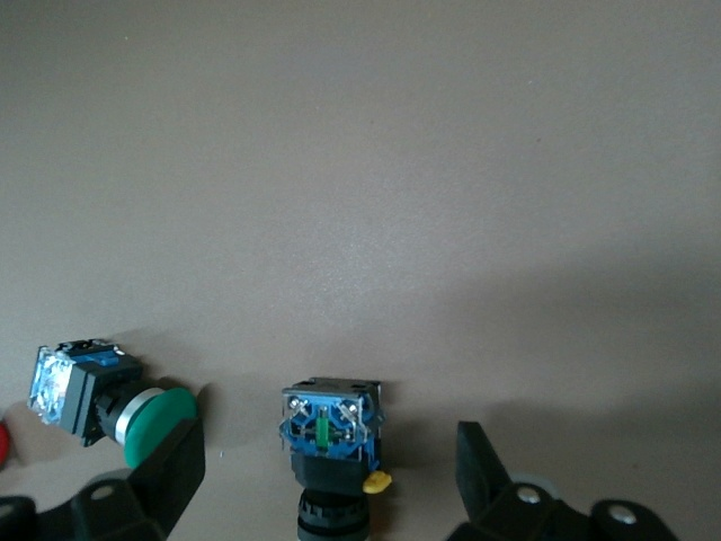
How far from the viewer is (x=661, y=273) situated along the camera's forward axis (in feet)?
0.511

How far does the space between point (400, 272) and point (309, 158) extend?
6.7 centimetres

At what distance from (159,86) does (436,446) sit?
0.729 ft

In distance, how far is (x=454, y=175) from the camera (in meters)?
0.179

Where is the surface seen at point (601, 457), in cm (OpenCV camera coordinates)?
(8.9, 6.9, 16.2)

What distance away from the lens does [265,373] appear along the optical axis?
20.5cm

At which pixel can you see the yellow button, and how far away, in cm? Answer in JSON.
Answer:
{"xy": [331, 452], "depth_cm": 16.2}

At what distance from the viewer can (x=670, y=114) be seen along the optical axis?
0.155 m

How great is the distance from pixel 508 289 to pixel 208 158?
154 mm

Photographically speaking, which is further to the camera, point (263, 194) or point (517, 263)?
point (263, 194)

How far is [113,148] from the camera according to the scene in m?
0.234

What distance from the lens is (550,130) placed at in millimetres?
167

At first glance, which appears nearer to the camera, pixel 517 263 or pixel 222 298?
pixel 517 263

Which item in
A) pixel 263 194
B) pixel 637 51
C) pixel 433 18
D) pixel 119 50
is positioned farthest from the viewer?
pixel 119 50

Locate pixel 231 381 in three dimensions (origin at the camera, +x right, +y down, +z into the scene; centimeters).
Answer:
(-6.4, 5.3, 21.0)

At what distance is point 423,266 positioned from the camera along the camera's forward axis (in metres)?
0.182

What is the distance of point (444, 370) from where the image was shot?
0.589 feet

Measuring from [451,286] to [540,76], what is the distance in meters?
0.089
